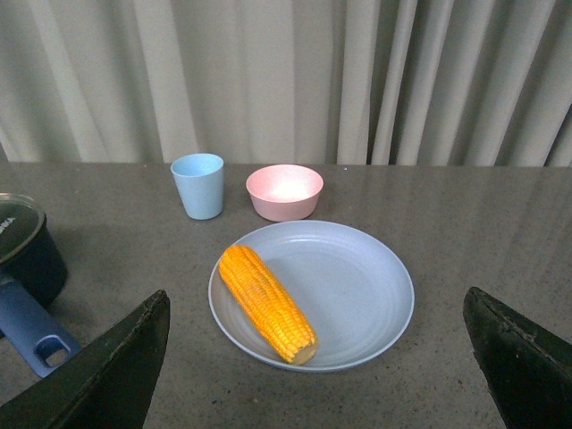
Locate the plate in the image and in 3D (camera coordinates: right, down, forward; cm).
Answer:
(357, 286), at (8.6, 8.1, 42.5)

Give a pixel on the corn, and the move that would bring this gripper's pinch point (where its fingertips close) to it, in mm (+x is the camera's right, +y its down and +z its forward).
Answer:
(266, 303), offset (-27, 60, 245)

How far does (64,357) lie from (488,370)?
0.292 metres

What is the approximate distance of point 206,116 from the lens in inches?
26.67

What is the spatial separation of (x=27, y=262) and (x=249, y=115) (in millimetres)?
427

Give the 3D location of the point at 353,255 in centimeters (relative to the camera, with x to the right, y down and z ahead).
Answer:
(8.7, 4.7, 46.3)

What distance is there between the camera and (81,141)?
707 mm

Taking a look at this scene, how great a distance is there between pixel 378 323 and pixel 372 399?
8.2 cm

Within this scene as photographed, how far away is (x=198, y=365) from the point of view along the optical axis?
34.4 centimetres

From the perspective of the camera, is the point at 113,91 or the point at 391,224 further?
the point at 113,91

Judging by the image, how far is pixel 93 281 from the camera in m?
0.440

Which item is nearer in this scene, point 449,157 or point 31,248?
point 31,248

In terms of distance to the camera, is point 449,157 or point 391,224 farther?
point 449,157

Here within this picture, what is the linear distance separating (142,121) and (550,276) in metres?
0.726

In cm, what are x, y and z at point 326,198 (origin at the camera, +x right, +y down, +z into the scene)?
(6.8, -3.4, 60.5)

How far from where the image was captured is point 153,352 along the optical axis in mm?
88

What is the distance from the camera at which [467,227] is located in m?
0.536

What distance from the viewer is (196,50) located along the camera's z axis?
0.609 m

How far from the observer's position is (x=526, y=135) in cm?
67.5
